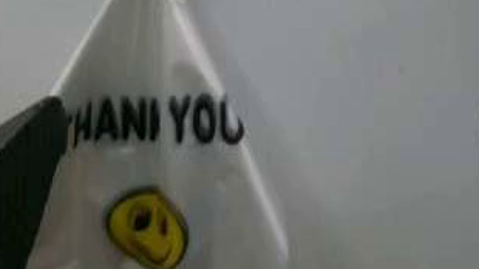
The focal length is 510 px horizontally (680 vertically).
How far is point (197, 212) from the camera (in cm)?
48.0
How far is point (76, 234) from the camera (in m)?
0.535
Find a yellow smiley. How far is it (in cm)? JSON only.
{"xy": [144, 224], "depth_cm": 52.8}
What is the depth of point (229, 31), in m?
0.503
